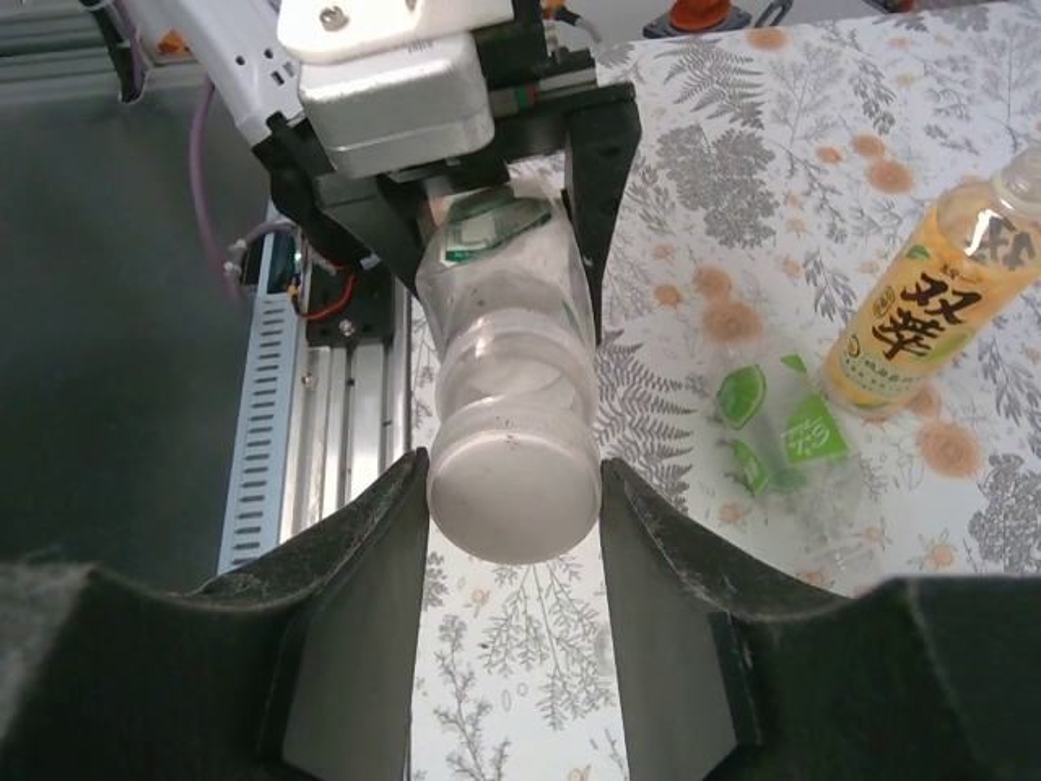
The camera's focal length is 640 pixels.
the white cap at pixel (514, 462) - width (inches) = 1.4
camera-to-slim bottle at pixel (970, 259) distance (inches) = 12.3
